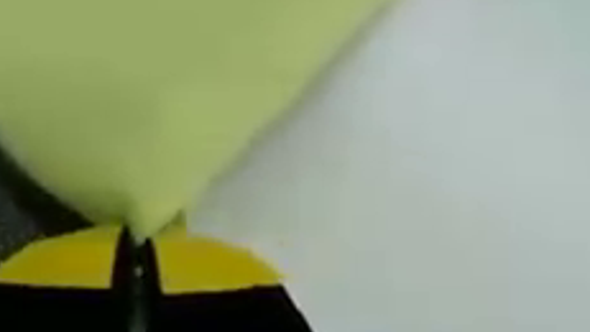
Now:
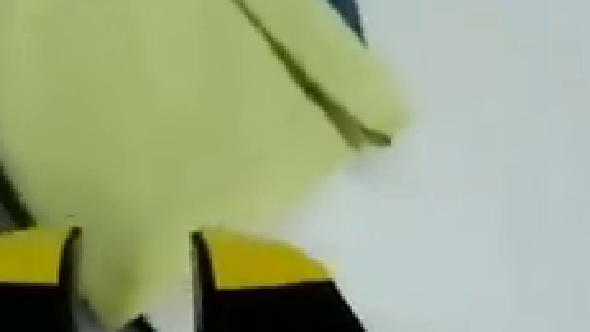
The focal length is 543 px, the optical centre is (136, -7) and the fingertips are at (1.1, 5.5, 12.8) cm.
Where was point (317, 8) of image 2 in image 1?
out of view
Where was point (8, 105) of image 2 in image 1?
out of view
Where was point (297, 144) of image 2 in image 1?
out of view
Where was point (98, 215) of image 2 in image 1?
[89, 118]
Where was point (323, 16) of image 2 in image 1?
out of view
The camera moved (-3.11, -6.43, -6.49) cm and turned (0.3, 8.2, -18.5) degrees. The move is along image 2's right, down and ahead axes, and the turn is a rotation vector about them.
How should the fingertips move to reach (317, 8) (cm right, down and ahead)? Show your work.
Match in image 1: out of view, so can't triangulate
Depth ≈ 26.3 cm
Right of the camera ≈ 9.1 cm
Down from the camera ≈ 0.8 cm
From the fingertips = (right, down, depth) - fingertips = (9.1, 0.8, 26.3) - (1.1, 5.5, 12.8) = (8.0, -4.7, 13.5) cm
Between the fingers? no
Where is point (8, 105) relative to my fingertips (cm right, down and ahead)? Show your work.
Match in image 1: out of view, so can't triangulate
Depth ≈ 23.6 cm
Right of the camera ≈ -5.7 cm
Down from the camera ≈ 5.1 cm
From the fingertips = (right, down, depth) - fingertips = (-5.7, 5.1, 23.6) - (1.1, 5.5, 12.8) = (-6.8, -0.4, 10.8) cm
Between the fingers? no
